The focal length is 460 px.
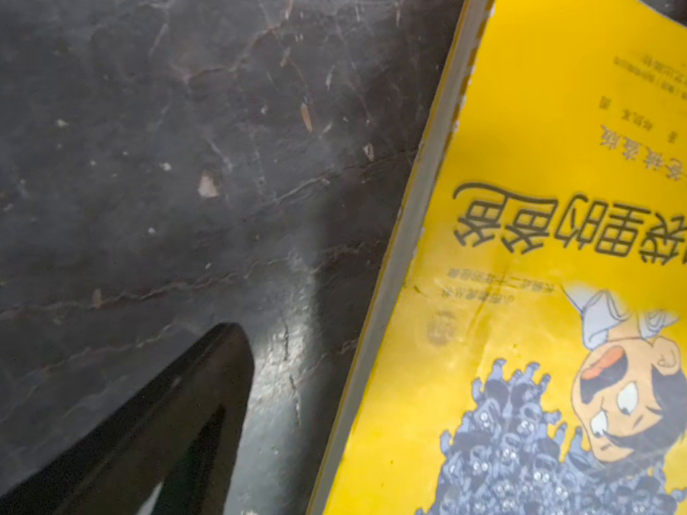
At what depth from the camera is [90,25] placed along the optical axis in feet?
0.34

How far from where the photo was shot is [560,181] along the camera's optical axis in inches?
4.72

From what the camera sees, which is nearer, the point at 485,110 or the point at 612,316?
the point at 485,110

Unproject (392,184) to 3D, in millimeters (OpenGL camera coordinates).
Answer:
(17, 24, -151)

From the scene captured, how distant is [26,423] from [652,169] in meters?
0.17

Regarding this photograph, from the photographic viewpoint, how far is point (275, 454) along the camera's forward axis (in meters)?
0.14

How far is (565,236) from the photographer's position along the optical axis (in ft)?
0.41

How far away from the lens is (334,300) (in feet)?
0.48

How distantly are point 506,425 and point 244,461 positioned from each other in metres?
0.07

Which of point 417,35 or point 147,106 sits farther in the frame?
point 417,35

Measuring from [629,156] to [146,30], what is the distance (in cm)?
13.4

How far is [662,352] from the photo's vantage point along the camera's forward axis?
14.3 centimetres

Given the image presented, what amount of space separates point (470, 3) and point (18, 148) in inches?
4.60

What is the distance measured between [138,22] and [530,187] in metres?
0.11

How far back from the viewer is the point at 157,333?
0.397 feet

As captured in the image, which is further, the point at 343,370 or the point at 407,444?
the point at 343,370

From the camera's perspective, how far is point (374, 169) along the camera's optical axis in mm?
148

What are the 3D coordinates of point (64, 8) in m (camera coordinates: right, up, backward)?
(-0.064, 0.054, -0.102)

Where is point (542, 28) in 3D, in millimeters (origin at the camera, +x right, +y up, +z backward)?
(51, 55, -109)

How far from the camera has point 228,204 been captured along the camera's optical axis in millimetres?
127

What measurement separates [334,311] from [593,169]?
0.09 metres
